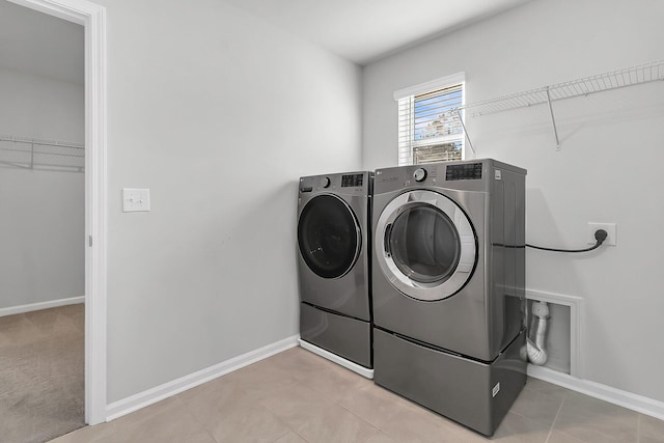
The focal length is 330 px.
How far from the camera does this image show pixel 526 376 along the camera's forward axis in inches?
76.9

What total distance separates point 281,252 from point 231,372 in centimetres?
83

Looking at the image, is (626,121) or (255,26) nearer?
(626,121)

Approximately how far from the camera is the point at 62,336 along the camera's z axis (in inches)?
103

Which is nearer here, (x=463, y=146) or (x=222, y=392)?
(x=222, y=392)

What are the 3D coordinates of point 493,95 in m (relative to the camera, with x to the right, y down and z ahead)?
(1.07, -0.83, 2.17)

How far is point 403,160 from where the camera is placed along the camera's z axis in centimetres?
275

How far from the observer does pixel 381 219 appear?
1.83 metres

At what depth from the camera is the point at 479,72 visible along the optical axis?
2236 mm

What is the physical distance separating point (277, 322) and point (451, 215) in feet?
4.78

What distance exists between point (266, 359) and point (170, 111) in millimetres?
1662

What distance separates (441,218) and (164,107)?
1578mm

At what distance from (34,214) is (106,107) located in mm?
2567

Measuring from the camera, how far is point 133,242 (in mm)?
1688

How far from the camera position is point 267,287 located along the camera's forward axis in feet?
7.48

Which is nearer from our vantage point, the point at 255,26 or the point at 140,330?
the point at 140,330

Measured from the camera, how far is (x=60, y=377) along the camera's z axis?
6.52 feet

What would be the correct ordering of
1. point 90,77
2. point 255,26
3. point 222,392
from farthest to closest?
point 255,26
point 222,392
point 90,77

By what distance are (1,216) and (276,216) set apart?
2821mm

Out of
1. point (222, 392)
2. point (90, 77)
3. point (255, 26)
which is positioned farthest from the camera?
point (255, 26)

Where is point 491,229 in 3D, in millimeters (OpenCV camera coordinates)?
(703, 37, 1450)

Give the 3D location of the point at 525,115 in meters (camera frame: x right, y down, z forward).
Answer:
(1.21, -0.66, 2.05)

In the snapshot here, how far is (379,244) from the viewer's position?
185cm
